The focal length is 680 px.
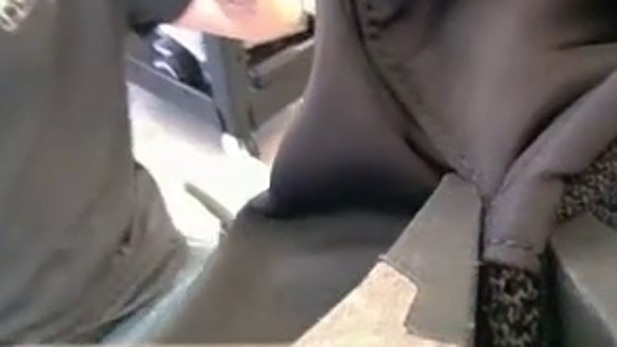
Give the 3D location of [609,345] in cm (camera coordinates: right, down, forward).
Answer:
(2.6, 1.5, 5.8)

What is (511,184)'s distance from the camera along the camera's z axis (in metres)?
0.088

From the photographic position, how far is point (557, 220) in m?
0.084

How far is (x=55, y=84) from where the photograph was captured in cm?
55.0

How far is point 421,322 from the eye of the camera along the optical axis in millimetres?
62

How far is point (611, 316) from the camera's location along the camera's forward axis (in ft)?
0.198

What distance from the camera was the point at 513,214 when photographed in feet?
0.272

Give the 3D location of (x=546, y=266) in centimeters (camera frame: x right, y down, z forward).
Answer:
(2.8, 1.1, 7.7)

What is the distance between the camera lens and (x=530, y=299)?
0.253 ft

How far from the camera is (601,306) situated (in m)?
0.062

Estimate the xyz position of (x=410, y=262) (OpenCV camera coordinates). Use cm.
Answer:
(1.1, 1.0, 7.5)

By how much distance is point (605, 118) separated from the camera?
8.9 cm
